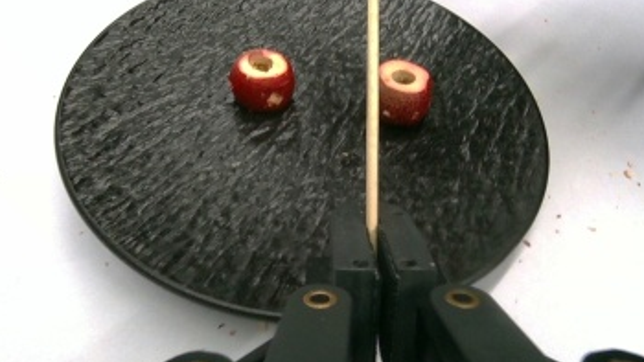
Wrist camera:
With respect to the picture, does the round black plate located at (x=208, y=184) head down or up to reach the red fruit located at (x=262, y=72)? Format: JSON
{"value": "up"}
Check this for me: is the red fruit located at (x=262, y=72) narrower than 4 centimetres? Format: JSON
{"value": true}
